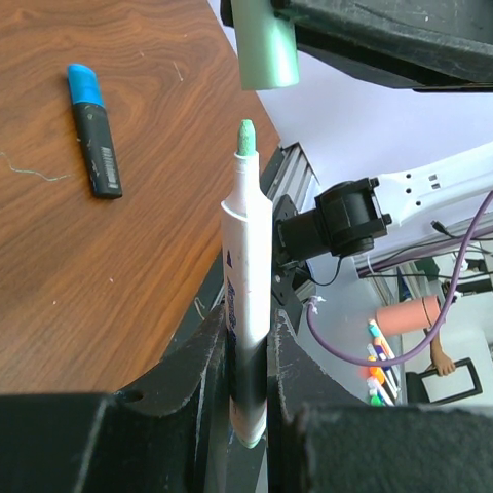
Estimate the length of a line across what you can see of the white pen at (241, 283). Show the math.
True span ≈ 1.2 cm
Endpoints: (225, 283), (270, 283)
Span in pixels = 270 - 225 = 45 px
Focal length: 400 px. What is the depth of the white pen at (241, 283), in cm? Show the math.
Depth = focal length * true span / span in pixels = 400 * 1.2 / 45 = 10.7 cm
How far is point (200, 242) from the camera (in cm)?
40.4
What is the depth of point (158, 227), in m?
0.354
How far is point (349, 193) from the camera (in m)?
0.482
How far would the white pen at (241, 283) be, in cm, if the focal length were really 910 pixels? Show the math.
Depth = focal length * true span / span in pixels = 910 * 1.2 / 45 = 24.3 cm
